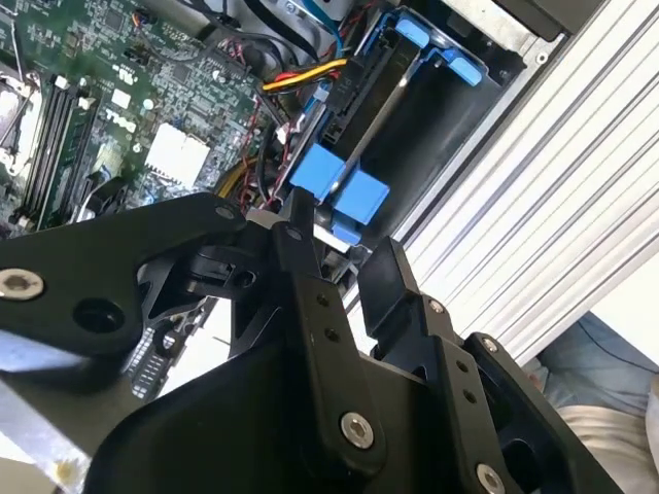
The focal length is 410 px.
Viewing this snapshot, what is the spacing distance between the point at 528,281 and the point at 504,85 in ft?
0.97

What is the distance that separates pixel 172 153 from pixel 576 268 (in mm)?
416

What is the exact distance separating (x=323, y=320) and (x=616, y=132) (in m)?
0.39

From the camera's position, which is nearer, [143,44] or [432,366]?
[432,366]

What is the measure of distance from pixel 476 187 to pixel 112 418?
1.244 feet

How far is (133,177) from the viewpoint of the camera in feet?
1.22

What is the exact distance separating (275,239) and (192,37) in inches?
10.98

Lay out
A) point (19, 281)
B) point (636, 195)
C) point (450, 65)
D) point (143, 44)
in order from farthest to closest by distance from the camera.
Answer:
point (636, 195) > point (143, 44) > point (450, 65) > point (19, 281)

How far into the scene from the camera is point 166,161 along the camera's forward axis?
357mm

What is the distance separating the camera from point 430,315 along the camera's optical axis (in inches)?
4.48

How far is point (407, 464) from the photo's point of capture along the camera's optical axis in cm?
7.0

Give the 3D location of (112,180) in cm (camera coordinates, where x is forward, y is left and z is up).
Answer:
(34.0, 18.1, 5.5)

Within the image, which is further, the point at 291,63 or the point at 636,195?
the point at 636,195

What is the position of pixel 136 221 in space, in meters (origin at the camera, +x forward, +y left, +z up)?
(0.086, 0.041, 0.005)

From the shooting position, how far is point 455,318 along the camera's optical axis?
0.46 meters

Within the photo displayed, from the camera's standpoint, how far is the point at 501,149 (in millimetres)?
370

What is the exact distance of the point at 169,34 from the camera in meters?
0.32

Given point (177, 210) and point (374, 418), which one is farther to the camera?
point (177, 210)

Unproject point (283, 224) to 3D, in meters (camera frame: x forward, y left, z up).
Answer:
(0.116, 0.013, 0.006)

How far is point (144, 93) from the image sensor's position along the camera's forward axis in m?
0.34

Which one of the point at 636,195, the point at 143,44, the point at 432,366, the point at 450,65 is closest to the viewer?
the point at 432,366

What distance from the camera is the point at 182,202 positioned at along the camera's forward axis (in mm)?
100

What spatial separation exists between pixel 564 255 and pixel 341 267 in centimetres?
28.1
